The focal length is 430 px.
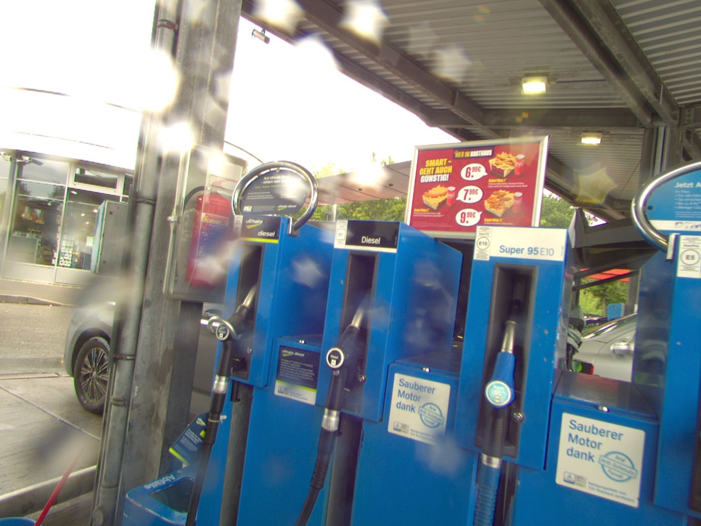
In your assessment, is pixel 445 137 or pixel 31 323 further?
pixel 31 323

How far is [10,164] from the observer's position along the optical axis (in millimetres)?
12511

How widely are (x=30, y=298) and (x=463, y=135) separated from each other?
10.9 metres

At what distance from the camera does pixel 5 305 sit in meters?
8.80

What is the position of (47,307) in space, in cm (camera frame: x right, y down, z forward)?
(-669, 96, 935)

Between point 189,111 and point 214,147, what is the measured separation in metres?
0.24

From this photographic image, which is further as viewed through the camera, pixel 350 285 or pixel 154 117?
pixel 154 117

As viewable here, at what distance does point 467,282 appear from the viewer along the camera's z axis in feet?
5.19

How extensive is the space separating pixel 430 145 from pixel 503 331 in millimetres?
1219

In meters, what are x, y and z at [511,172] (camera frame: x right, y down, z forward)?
(0.45, -0.25, 1.25)

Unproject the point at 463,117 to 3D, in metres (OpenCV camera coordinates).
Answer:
(0.37, -0.45, 1.43)

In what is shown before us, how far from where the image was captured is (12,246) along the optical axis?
42.9 feet

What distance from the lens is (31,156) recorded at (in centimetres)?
1277

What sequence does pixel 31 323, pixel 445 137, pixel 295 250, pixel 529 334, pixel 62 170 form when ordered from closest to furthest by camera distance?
pixel 295 250, pixel 445 137, pixel 529 334, pixel 31 323, pixel 62 170

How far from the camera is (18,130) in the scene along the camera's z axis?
1242 centimetres

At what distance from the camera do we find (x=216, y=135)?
1955mm

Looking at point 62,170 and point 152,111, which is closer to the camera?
point 152,111

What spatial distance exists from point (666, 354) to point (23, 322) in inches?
356

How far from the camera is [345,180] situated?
1381cm

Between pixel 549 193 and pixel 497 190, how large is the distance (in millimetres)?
147

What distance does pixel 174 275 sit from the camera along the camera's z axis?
2.00 m

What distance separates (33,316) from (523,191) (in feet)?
31.4

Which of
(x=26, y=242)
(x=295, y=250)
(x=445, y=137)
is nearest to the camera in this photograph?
(x=295, y=250)
